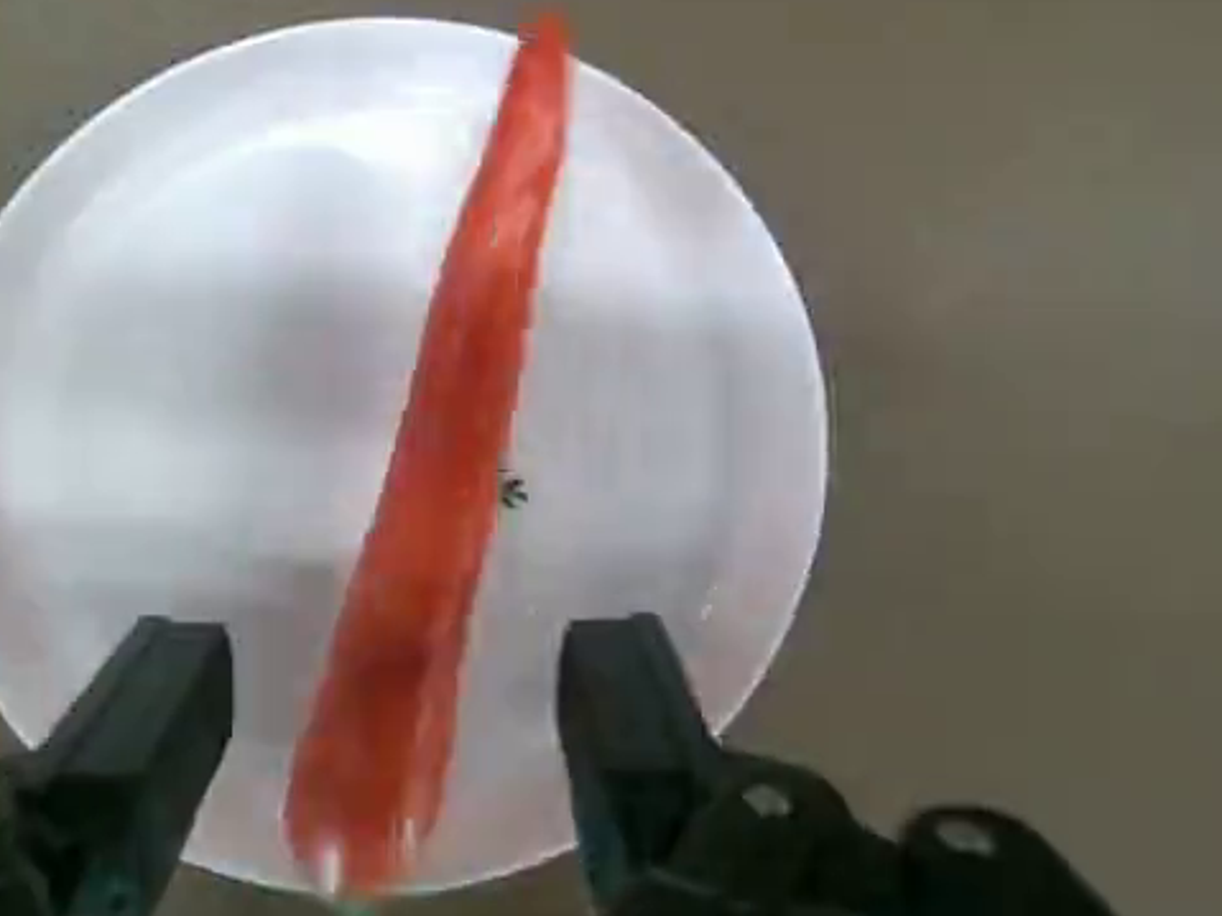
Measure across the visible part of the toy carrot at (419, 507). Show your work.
Real size ≈ 15.9 cm
Edge pixels: (347, 895), (494, 112)
Size in the image = √((494 - 347)² + (895 - 112)²) = 797 px
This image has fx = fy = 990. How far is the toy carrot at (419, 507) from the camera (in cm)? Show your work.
Depth = focal length × real size / size in the image = 990 × 15.9 / 797 = 19.8 cm
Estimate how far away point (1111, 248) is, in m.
0.23
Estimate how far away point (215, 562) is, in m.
0.21
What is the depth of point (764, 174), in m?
0.22
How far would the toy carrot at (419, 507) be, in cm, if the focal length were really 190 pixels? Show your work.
Depth = focal length × real size / size in the image = 190 × 15.9 / 797 = 3.8 cm
